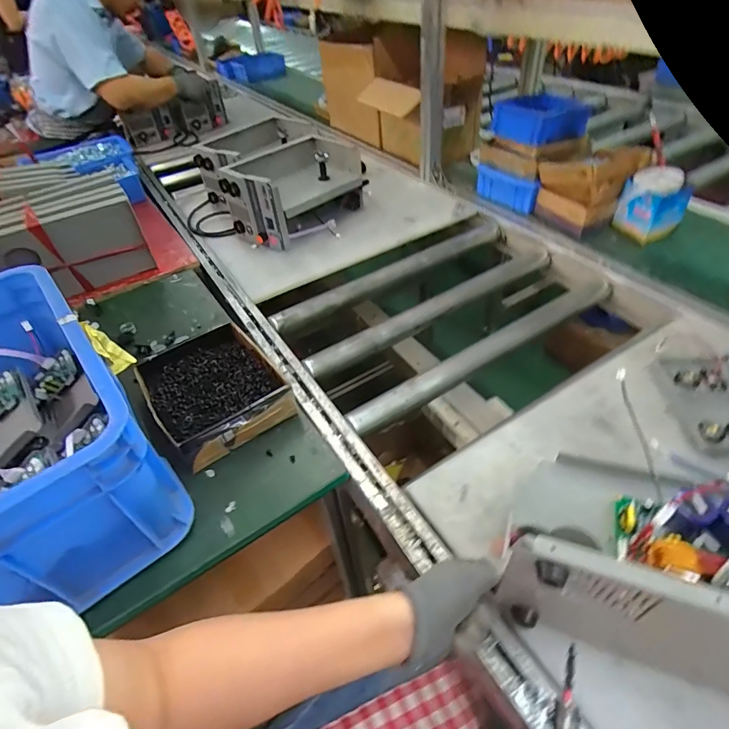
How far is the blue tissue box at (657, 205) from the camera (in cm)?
89.8
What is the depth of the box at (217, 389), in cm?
65.2
